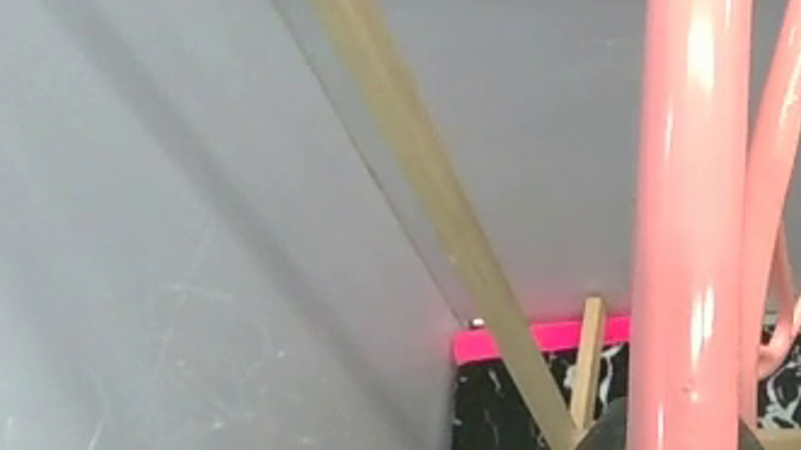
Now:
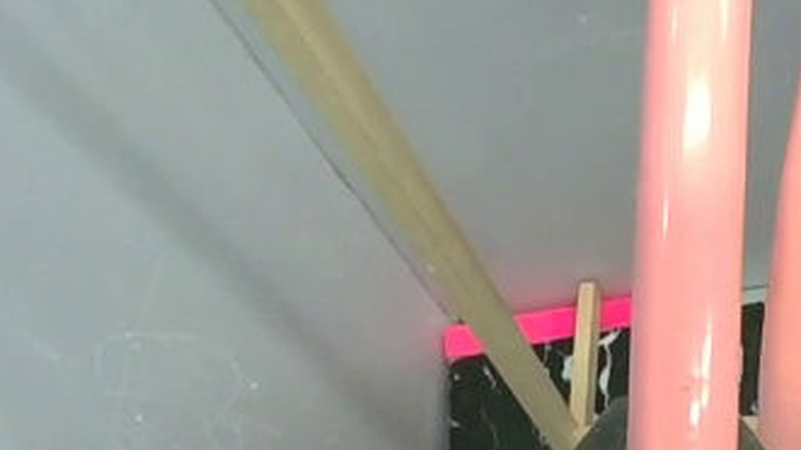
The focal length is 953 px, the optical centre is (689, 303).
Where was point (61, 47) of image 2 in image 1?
[145, 26]
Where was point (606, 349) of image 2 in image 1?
[607, 361]
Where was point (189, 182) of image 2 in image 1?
[241, 161]
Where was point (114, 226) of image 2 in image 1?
[175, 189]
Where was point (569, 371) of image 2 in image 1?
[571, 379]
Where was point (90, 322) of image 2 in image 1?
[147, 271]
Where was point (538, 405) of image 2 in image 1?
[542, 406]
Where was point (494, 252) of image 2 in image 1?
[509, 262]
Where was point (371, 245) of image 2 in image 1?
[395, 244]
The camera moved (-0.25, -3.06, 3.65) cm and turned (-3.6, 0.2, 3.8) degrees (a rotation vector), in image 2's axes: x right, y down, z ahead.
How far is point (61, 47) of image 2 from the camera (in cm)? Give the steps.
In image 1: (145, 26)
Lens distortion: too large to triangulate
Depth by eye ≈ 36.9 cm
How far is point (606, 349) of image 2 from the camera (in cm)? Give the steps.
In image 1: (607, 361)
Lens distortion: small
With the camera's turn undone = (607, 361) rotated by (3.6, -0.2, -3.8) degrees = (606, 307)
Parallax in y = 307 - 349 = -42 px
Pixels from centre = 307 - 303 = 4 px
Depth = (focal length * move down - pixels from centre * move ahead) / parallax = (953 * (-3.06) - 4 * 3.65) / (-42) = (-2916.18 - 14.6) / (-42) = -2930.78 / (-42) = 69.8 cm
